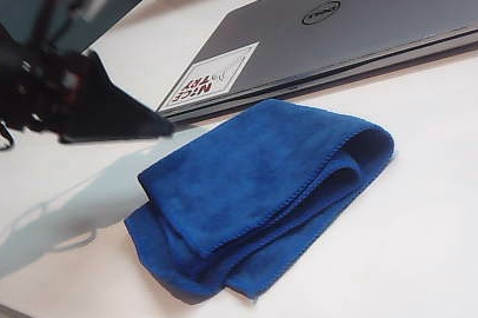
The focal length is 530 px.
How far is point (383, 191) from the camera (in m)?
0.312
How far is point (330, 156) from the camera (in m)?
0.320
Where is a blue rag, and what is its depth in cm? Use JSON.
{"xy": [243, 199], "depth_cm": 35.8}
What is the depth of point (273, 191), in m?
0.340
